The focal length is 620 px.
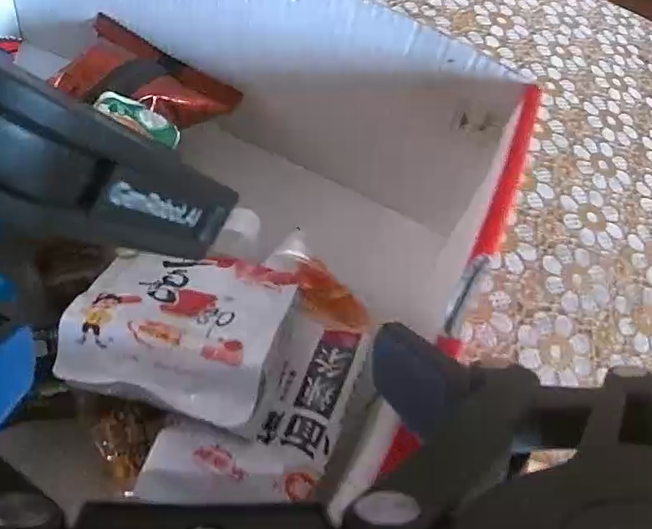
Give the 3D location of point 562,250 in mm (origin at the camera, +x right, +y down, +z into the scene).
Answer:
(128, -5, 318)

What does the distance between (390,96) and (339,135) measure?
38 millimetres

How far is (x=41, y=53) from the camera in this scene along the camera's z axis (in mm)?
317

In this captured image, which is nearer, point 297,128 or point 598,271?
point 297,128

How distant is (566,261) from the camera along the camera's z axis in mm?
315

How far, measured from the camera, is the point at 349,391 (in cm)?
22.3

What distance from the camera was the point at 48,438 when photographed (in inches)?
8.63

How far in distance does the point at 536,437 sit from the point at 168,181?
0.08 meters

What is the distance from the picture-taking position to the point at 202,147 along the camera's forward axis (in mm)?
304

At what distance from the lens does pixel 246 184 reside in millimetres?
298

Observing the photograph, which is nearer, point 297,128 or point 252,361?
point 252,361

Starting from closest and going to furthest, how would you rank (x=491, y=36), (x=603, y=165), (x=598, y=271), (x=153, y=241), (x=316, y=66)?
(x=153, y=241) → (x=316, y=66) → (x=598, y=271) → (x=603, y=165) → (x=491, y=36)

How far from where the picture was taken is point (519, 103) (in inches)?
8.89

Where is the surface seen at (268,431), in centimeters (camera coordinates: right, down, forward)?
(-1.8, 5.6, 20.5)

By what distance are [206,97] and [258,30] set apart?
0.04m

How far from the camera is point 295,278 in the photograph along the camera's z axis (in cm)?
23.1

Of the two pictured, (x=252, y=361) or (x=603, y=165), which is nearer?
(x=252, y=361)

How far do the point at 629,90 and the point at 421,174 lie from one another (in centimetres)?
23.1

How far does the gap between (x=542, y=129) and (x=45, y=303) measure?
295 mm

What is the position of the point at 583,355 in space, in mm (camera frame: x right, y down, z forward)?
(128, 47, 289)

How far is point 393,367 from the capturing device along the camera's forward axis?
120 millimetres

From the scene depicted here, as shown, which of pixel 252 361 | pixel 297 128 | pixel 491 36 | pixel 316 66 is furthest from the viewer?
pixel 491 36

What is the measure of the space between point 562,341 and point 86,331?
0.22 metres
